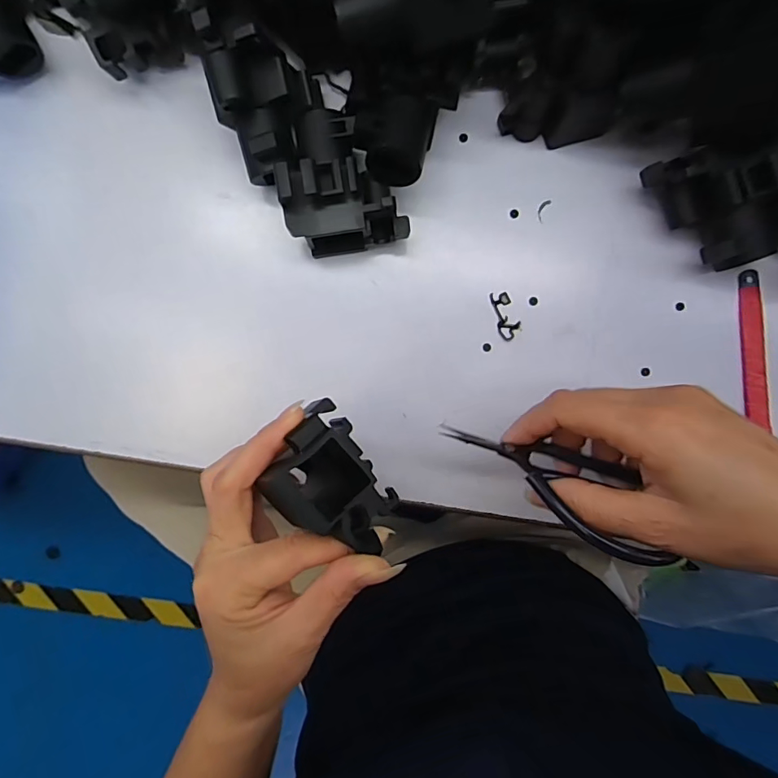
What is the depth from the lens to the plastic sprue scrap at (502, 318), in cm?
29.3
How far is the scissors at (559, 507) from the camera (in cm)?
23.3
